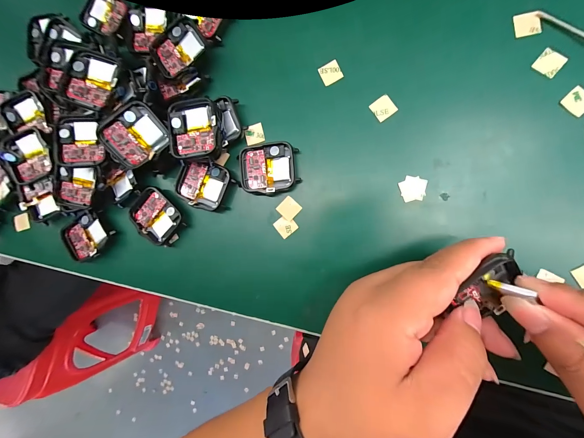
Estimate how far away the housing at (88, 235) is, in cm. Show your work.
Edges: (70, 254), (109, 223)
Actual size ≈ 4.4 cm
Apparent size = √((109 − 70)² + (254 − 223)²) = 50 px
Focal length ≈ 250 px
Depth = focal length × actual size ÷ apparent size = 250 × 4.4 ÷ 50 = 22.0 cm
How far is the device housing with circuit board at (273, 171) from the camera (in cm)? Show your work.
Edges: (241, 178), (301, 178)
Actual size ≈ 4.6 cm
Apparent size = 301 − 241 = 60 px
Depth = focal length × actual size ÷ apparent size = 250 × 4.6 ÷ 60 = 19.2 cm
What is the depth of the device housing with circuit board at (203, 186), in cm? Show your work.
Edges: (178, 175), (225, 194)
Actual size ≈ 4.0 cm
Apparent size = √((225 − 178)² + (194 − 175)²) = 51 px
Depth = focal length × actual size ÷ apparent size = 250 × 4.0 ÷ 51 = 19.6 cm
